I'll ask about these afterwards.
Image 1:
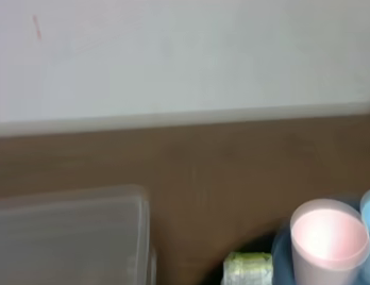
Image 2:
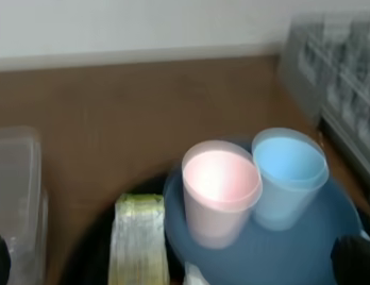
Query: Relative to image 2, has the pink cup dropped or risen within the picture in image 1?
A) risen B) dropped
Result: B
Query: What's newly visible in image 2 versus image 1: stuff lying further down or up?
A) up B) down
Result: B
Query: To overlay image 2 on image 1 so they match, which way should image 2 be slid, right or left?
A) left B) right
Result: B
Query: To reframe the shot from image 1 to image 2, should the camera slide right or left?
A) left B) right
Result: B
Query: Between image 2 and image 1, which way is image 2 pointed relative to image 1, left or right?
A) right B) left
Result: A
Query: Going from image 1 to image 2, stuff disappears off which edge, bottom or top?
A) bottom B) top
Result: B
